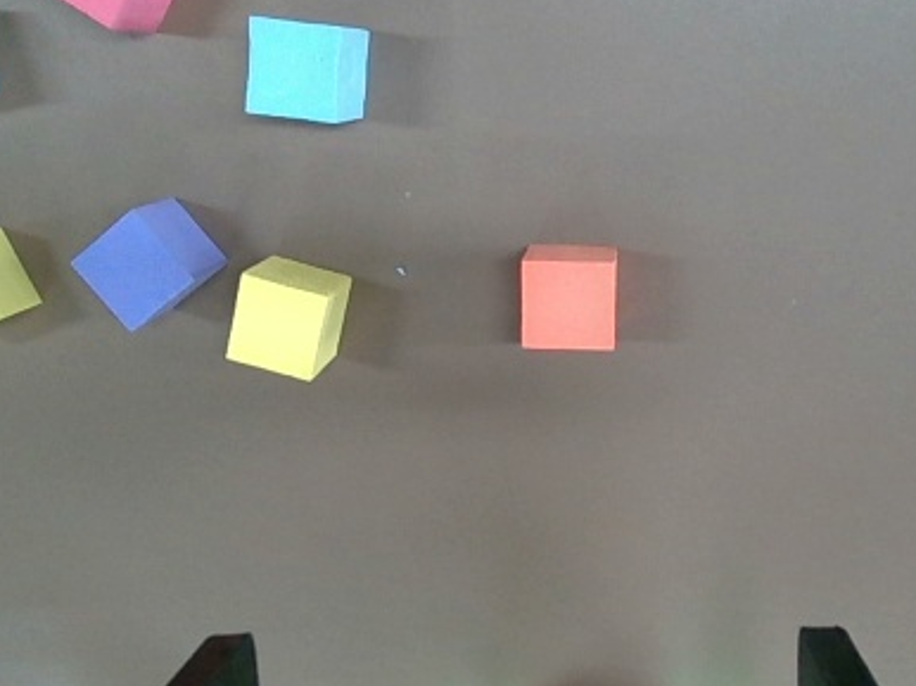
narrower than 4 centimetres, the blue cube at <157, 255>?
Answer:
No
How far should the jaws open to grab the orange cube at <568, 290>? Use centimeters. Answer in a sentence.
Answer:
The estimated width of the orange cube at <568, 290> is 6.0 centimetres.
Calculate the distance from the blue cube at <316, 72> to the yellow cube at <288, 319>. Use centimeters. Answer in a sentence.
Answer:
The yellow cube at <288, 319> lies at a distance from the blue cube at <316, 72> of about 16.2 centimetres.
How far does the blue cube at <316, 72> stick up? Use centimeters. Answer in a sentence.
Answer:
The blue cube at <316, 72> stands 5.9 centimetres high.
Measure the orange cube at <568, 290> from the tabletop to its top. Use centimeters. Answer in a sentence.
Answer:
The orange cube at <568, 290> rises 5.9 centimetres from the tabletop.
